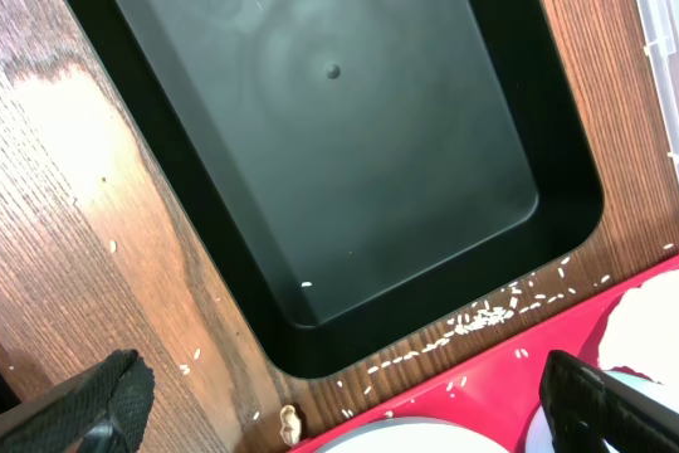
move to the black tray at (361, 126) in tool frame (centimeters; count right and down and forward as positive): (+0.9, -2.4, +15.2)
